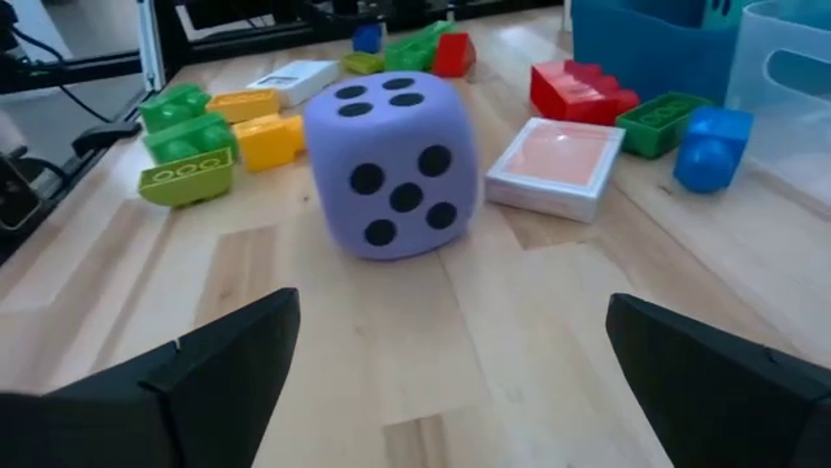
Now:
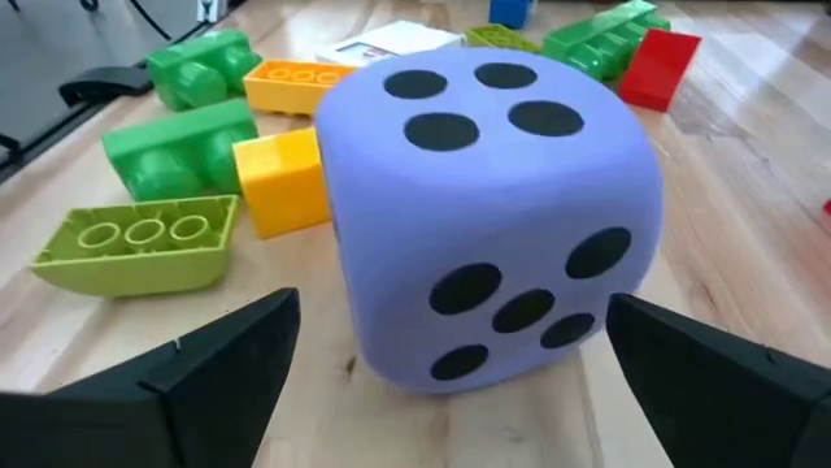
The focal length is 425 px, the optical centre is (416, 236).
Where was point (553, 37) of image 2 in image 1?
[388, 49]
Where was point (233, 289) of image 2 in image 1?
[238, 192]
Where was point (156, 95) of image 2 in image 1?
[145, 130]
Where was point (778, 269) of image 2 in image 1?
[504, 126]
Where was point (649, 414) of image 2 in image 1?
on the gripper
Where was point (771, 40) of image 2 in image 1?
[530, 30]
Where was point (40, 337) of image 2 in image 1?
[146, 228]
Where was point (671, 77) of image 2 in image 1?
[459, 57]
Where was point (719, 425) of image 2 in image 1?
on the gripper
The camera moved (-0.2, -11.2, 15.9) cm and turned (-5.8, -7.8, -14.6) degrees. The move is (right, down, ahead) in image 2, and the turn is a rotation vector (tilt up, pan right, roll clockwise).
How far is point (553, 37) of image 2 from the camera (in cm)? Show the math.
In image 1: (388, 49)
Lens distortion: small
Corrected for the turn = (388, 49) rotated by (5.8, 7.8, 14.6) degrees = (502, 0)
Disparity in x = 502 − 553 = -51 px
Pixels from centre = 502 − 416 = 86 px
Depth = (focal length × move right − pixels from centre × move ahead) ÷ disparity = (425 × (-0.2) − 86 × 15.9) ÷ (-51) = (-85 − 1367.4) ÷ (-51) = -1452.4 ÷ (-51) = 28.5 cm
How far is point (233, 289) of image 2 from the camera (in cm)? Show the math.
In image 1: (238, 192)
Lens distortion: small
Corrected for the turn = (238, 192) rotated by (5.8, 7.8, 14.6) degrees = (321, 116)
Disparity in y = 116 − 289 = -173 px
Pixels from centre = 116 − 236 = -120 px
Depth = (focal length × move down − pixels from centre × move ahead) ÷ disparity = (425 × (-11.2) − (-120) × 15.9) ÷ (-173) = (-4760 − (-1908)) ÷ (-173) = -2852 ÷ (-173) = 16.5 cm
